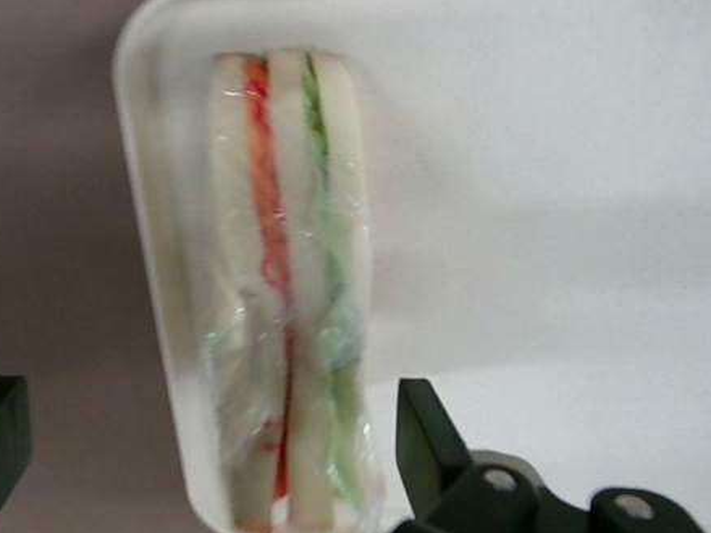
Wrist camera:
### What move in the plane normal to the approach direction makes the tool tip face the sandwich located at [291, 293] head-on?
0.8 inches to the right, 0.5 inches up

### Teleop check — nudging the hand 0.78 inches forward, would it still be short of the sandwich located at [291, 293]? True or false?
true

